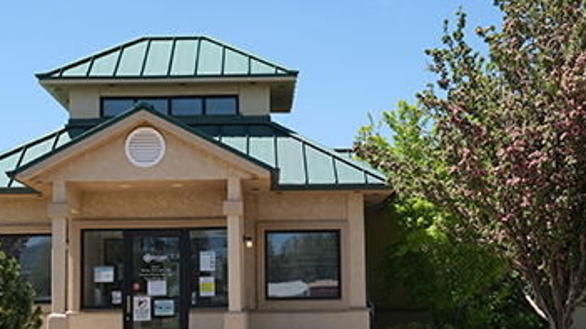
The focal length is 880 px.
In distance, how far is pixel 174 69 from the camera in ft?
58.6

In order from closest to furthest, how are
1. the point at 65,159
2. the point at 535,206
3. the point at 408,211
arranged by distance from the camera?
the point at 535,206 → the point at 65,159 → the point at 408,211

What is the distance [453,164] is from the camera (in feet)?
38.2

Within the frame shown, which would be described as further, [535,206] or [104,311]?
[104,311]

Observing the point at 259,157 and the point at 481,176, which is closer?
the point at 481,176

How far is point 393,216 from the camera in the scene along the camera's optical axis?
60.4ft

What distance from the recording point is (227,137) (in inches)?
680

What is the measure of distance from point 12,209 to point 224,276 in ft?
13.7

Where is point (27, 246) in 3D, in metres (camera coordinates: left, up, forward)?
(4.93, -1.52, 16.21)

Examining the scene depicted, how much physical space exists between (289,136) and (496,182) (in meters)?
6.90

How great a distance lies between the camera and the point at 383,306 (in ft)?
61.8

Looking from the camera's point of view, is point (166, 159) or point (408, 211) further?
point (408, 211)

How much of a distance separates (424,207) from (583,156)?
6385 millimetres

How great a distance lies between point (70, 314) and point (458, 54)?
26.4ft

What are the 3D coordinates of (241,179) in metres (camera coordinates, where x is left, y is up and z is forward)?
(0.87, -0.26, 14.76)

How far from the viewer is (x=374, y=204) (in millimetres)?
17577

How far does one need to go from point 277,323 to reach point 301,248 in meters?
1.45

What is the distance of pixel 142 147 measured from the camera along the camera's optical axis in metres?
14.5

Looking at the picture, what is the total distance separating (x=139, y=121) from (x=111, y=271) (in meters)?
2.98

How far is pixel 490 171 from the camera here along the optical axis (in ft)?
37.2

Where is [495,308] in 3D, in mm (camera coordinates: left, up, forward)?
(-4166, -2961, 17936)

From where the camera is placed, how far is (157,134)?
573 inches

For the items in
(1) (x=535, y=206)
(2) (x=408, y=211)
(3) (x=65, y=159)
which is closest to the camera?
(1) (x=535, y=206)
